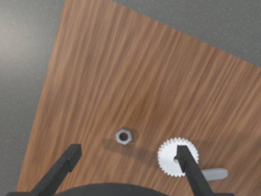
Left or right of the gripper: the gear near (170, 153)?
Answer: right
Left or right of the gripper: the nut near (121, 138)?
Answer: left
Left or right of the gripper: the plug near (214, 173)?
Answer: right
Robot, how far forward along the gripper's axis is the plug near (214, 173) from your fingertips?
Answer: approx. 0.017 m
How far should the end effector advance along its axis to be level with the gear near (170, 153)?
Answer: approx. 0.016 m
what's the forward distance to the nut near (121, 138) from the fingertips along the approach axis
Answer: approx. 0.021 m
